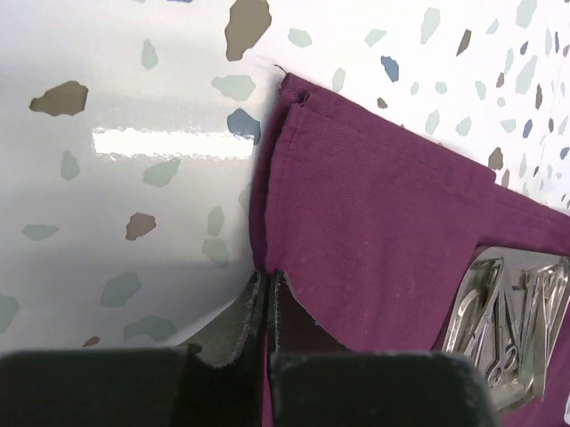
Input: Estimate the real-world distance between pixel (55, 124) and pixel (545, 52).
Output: 31.9 centimetres.
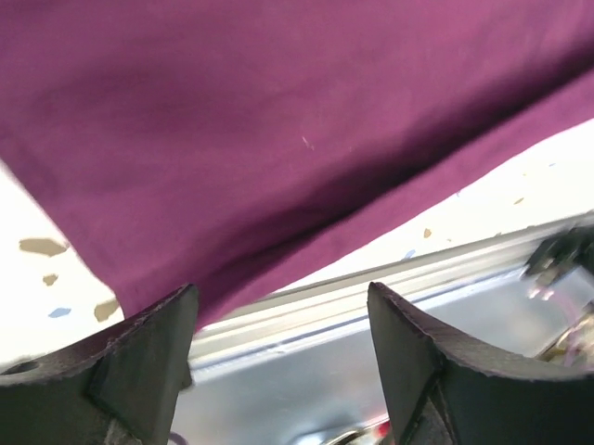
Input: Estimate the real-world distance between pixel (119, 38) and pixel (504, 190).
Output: 30.7 centimetres.
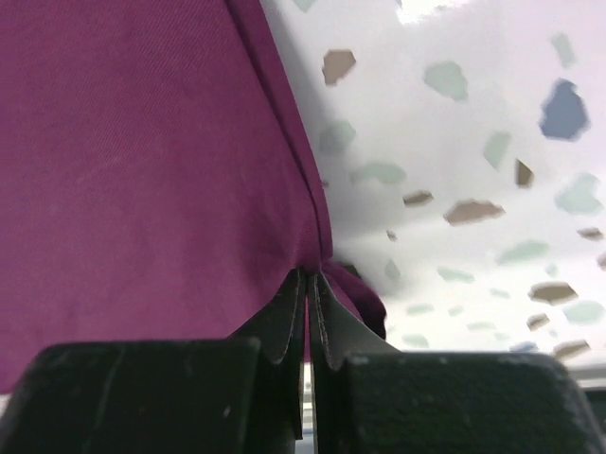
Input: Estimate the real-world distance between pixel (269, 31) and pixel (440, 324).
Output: 16.7 centimetres.
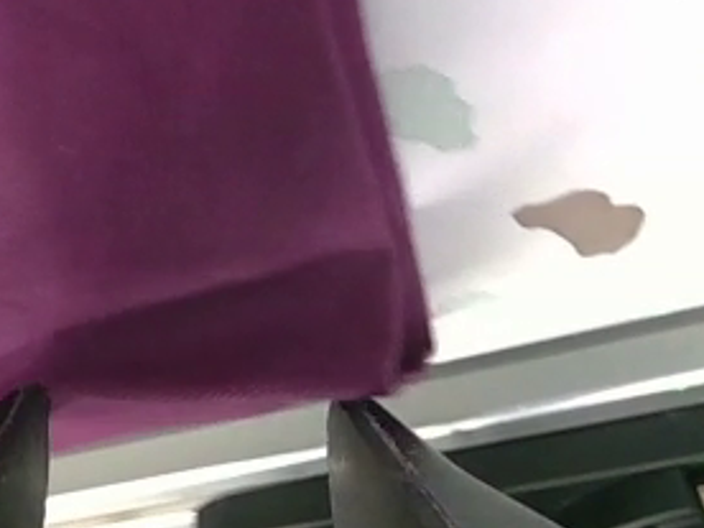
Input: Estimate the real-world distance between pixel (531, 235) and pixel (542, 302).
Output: 1.8 centimetres.
